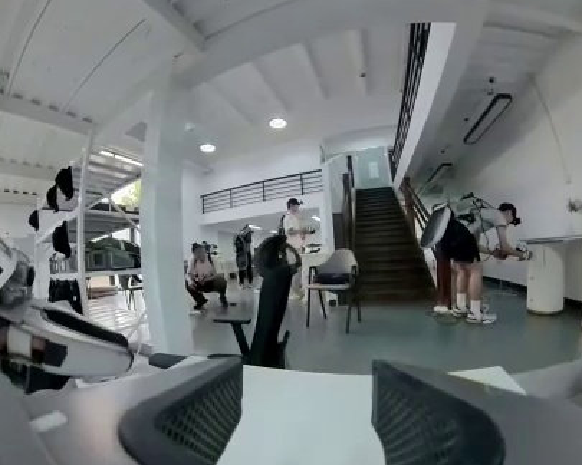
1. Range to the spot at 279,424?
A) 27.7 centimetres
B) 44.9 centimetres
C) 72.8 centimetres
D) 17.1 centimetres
A
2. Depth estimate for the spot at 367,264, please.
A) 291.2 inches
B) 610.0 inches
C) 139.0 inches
C
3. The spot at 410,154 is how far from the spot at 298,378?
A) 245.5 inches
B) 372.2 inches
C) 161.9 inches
C
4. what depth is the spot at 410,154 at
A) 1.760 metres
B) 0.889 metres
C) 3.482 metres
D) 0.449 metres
C
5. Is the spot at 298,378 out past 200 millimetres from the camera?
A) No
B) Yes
B
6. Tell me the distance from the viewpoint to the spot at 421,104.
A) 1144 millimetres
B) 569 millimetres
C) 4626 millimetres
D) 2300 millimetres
D
